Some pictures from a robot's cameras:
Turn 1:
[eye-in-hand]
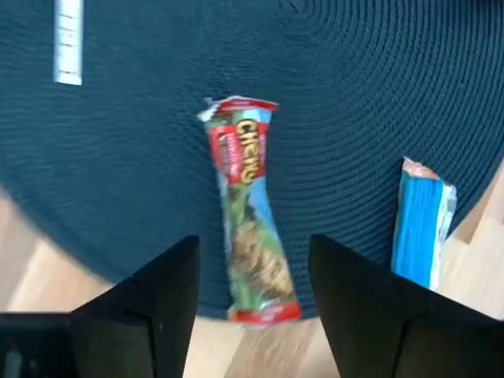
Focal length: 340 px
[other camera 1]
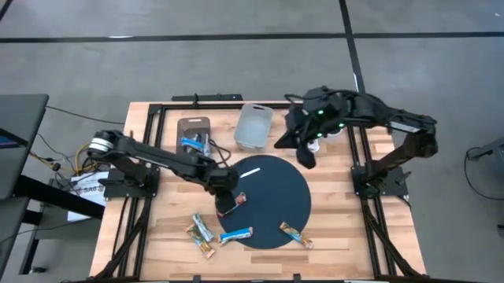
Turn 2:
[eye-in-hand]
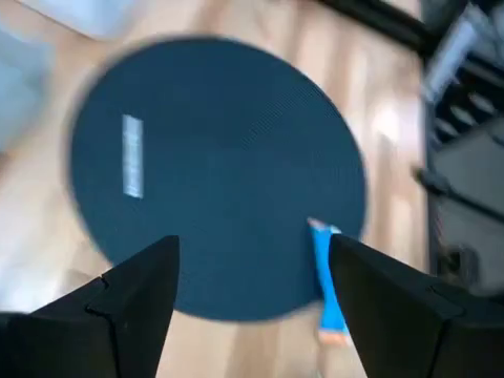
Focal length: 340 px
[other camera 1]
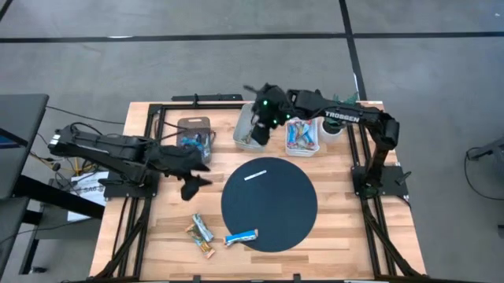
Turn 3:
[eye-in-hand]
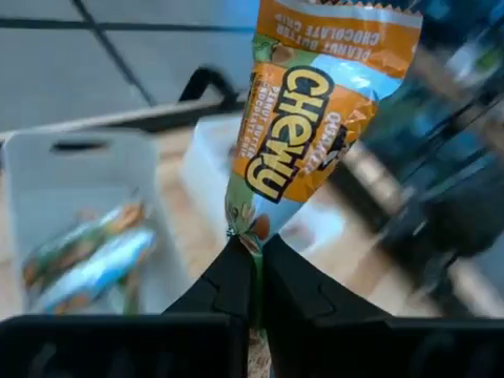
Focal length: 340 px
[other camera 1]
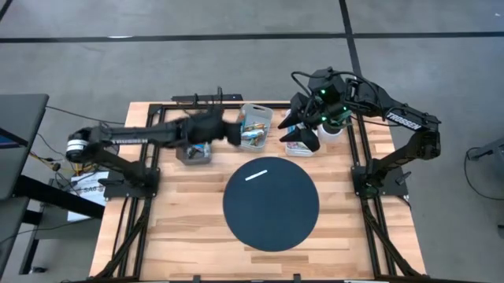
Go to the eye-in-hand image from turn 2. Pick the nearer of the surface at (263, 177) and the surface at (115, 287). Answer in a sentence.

The surface at (115, 287) is the nearer one.

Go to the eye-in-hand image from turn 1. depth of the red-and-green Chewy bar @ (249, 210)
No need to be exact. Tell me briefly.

19 centimeters, roughly.

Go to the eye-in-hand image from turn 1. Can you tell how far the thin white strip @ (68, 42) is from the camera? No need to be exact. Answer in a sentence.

The depth is 17 centimeters.

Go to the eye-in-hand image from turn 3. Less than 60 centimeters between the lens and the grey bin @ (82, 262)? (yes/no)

yes

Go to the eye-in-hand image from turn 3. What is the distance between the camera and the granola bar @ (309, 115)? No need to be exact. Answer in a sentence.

That's 9 centimeters.

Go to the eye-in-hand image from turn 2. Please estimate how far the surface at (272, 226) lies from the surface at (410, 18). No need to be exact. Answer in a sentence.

I'd say 54 centimeters.

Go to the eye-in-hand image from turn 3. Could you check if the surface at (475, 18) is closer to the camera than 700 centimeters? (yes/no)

yes

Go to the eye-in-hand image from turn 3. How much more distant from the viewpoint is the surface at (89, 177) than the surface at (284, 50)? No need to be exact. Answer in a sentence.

Depth difference is 27 centimeters.

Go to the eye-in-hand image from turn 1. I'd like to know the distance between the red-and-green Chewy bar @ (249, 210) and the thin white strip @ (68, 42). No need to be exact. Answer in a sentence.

I get 13 centimeters.

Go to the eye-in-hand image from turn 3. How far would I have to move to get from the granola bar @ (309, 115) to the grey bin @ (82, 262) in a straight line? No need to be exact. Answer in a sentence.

It's about 28 centimeters.

